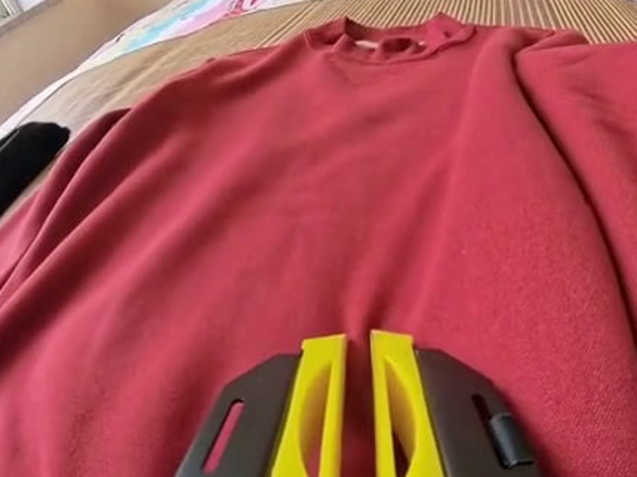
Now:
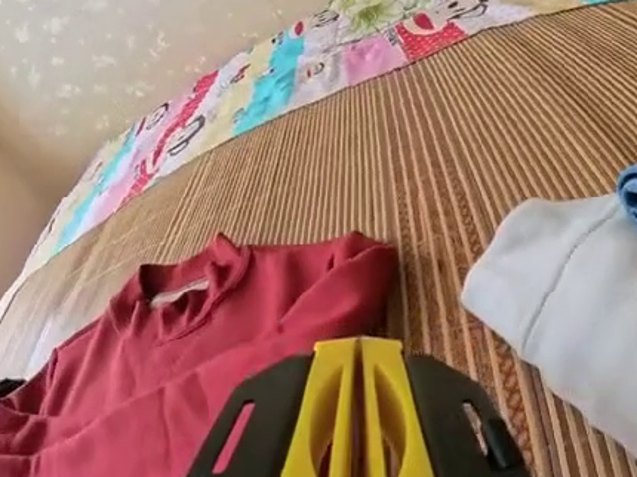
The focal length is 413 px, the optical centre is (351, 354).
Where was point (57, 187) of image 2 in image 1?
[130, 12]
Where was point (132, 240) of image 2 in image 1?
[220, 45]
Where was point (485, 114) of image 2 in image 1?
[594, 38]
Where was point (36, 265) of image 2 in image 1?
[97, 62]
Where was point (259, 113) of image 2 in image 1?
out of view
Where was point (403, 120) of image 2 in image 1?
[521, 21]
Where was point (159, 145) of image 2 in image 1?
out of view
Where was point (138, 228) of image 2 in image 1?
[228, 39]
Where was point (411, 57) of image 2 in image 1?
out of view
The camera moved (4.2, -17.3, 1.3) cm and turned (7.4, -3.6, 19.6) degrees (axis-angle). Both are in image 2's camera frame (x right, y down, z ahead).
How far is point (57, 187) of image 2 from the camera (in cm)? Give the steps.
Match in image 1: (130, 12)
Lens distortion: too large to triangulate
Depth: about 171.0 cm
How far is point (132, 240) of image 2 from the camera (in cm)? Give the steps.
Match in image 1: (220, 45)
Lens distortion: too large to triangulate
Depth: about 70.1 cm
